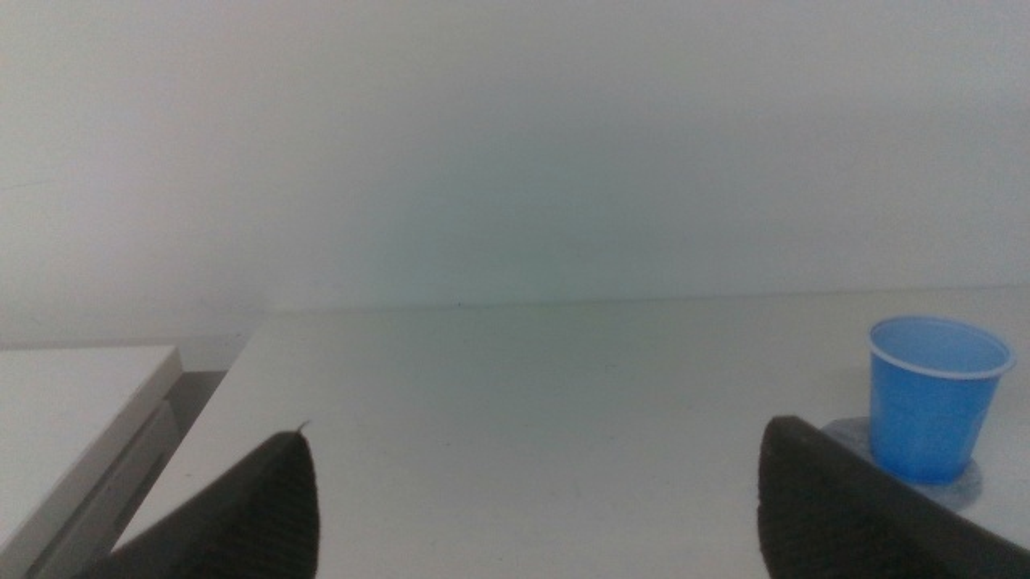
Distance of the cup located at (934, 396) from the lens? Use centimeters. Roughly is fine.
39 cm.
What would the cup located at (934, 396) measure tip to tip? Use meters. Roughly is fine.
around 0.09 m
